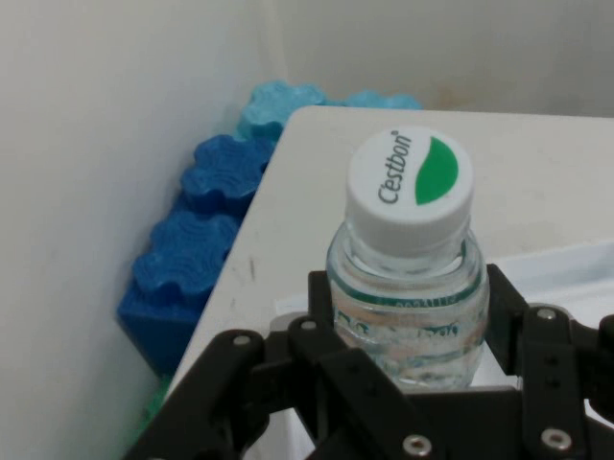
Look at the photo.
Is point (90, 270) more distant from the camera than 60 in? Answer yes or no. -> no
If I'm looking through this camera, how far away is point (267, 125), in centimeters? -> The depth is 84.1 cm.
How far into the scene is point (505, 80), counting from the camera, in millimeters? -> It's 1062 mm away.
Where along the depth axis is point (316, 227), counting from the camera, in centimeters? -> Estimated at 64.3 cm.
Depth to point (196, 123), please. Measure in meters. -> About 0.836 m.
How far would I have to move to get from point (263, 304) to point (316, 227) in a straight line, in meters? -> That's roughly 0.112 m.
